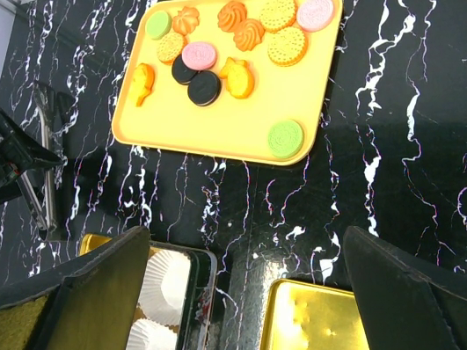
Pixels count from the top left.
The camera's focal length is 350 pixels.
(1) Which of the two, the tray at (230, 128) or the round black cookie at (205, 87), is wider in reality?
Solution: the tray
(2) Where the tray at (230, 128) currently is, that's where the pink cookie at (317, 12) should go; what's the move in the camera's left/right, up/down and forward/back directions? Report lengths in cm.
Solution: left 10.2 centimeters, down 13.1 centimeters, forward 3.0 centimeters
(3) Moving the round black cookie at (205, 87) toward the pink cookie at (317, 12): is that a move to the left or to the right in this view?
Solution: right
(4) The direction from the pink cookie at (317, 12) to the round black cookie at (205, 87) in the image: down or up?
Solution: down
